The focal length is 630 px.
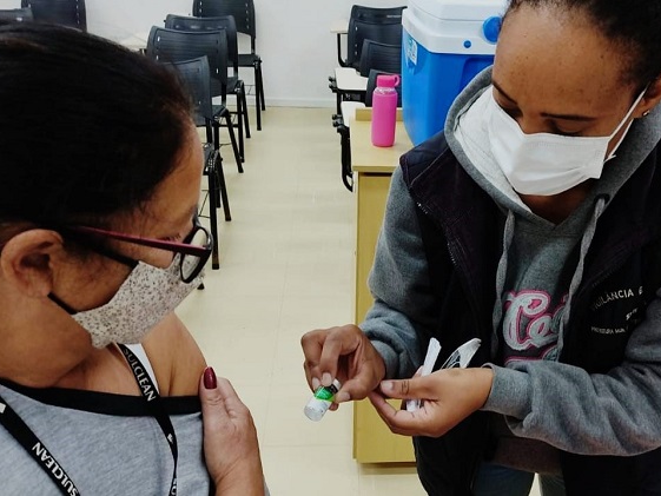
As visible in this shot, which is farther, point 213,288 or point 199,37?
point 199,37

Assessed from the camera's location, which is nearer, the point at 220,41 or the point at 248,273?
the point at 248,273

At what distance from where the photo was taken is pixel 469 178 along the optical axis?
0.91m

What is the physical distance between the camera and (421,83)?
1637 mm

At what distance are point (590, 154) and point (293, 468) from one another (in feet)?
5.21

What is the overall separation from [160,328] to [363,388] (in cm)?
33

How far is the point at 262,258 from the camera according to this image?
340 cm

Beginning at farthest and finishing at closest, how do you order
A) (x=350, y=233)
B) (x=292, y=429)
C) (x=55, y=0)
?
(x=55, y=0)
(x=350, y=233)
(x=292, y=429)

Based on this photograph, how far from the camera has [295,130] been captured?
544 cm

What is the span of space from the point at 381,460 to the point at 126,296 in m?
1.46

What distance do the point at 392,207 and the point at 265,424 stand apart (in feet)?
4.81

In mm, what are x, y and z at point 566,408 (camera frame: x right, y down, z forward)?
(334, 227, 876)

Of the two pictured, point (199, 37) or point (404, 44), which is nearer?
point (404, 44)

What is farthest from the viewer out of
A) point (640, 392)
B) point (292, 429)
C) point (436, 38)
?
point (292, 429)

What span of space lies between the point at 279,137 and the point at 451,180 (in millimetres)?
4469

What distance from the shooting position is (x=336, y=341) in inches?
39.2

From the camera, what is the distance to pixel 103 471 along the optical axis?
0.79m

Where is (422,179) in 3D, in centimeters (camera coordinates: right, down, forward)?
(14, -10, 92)

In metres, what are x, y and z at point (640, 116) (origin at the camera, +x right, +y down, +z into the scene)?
(0.41, -0.17, 0.80)

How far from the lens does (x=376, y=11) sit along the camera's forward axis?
5272 mm

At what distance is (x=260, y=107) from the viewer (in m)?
5.87

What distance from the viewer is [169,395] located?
3.11ft

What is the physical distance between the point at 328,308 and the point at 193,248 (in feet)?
7.16
